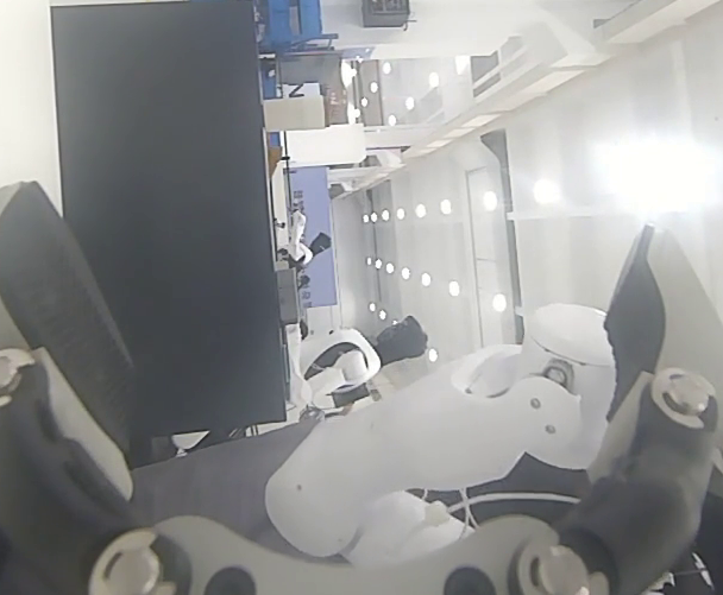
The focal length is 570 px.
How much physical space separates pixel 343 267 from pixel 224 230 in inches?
271.89

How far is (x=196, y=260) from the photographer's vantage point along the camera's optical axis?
95.4 centimetres

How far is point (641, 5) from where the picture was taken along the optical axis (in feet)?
15.593

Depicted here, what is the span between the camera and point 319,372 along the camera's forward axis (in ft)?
8.491

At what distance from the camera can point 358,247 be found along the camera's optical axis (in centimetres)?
788.0

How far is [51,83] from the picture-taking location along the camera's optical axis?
0.642m

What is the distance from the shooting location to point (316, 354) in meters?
2.587

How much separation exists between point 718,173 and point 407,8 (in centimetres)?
352.7

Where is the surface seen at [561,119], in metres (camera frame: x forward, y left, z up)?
(6.370, -2.334, 2.050)

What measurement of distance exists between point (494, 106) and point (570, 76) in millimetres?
1011

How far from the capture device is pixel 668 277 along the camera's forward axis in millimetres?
103

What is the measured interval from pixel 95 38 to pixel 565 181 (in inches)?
248.75

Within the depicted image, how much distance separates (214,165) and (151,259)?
0.614ft

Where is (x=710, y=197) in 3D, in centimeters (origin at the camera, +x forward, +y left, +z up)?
(474.7, -299.3, 83.6)

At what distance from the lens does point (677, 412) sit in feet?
0.277

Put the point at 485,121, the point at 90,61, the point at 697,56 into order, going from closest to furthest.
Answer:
the point at 90,61, the point at 697,56, the point at 485,121

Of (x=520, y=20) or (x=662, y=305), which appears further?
(x=520, y=20)

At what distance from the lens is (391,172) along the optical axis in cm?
799.2

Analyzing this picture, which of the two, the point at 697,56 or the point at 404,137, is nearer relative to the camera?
the point at 697,56

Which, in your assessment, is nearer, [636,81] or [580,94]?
[636,81]

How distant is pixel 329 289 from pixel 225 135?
21.196 ft

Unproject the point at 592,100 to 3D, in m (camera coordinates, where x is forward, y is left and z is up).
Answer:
(5.867, -2.502, 2.104)

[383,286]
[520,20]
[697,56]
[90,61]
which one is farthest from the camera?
[383,286]
